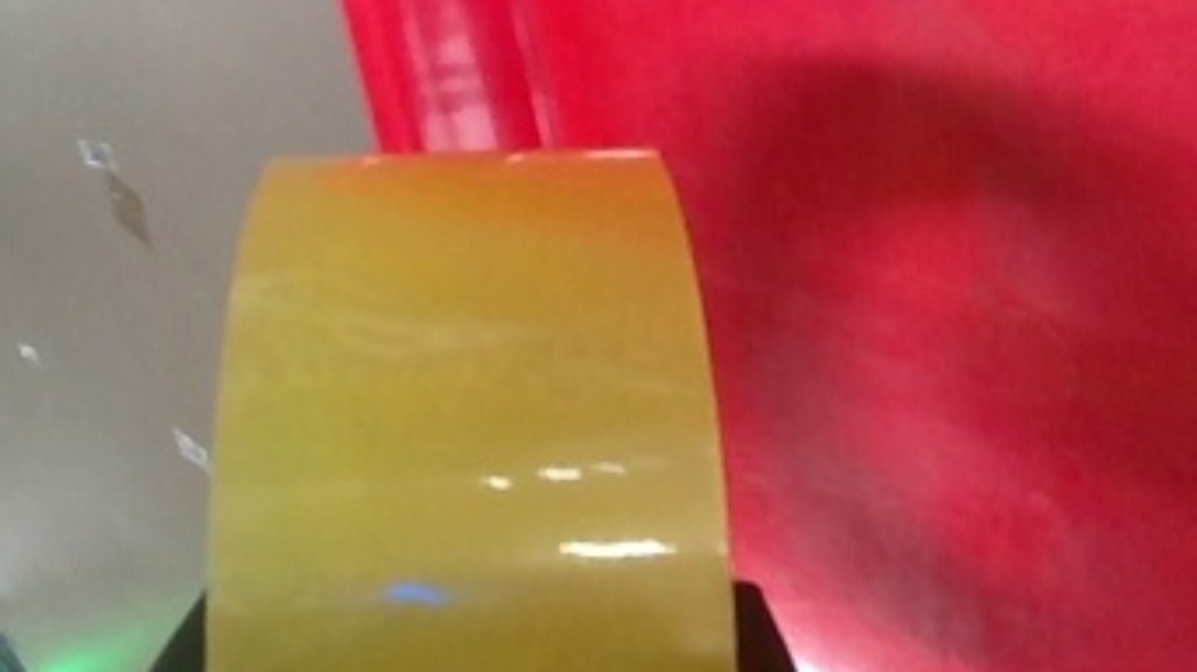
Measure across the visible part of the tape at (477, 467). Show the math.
True size ≈ 4.8 cm
Opposite edges: (211, 577), (729, 566)
Size in the image = √((729 − 211)² + (577 − 566)²) = 518 px
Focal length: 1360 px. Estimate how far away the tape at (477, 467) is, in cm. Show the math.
Distance from the camera = focal length × true size ÷ size in the image = 1360 × 4.8 ÷ 518 = 12.6 cm
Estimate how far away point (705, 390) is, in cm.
13.1
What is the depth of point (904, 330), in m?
0.230
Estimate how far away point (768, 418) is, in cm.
26.6
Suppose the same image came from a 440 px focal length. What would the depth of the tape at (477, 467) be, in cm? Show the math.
Distance from the camera = focal length × true size ÷ size in the image = 440 × 4.8 ÷ 518 = 4.1 cm
